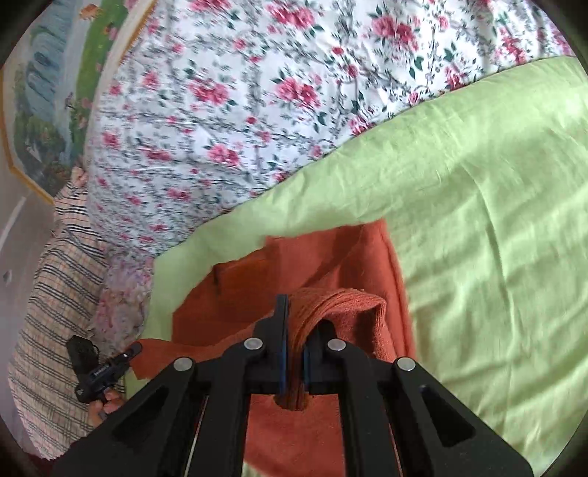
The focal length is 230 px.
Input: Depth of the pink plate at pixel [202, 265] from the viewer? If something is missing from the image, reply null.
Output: null
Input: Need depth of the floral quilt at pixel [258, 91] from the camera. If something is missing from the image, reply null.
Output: ~23.8 cm.
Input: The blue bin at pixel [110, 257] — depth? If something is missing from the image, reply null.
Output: null
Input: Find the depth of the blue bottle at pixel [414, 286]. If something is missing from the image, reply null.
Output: null
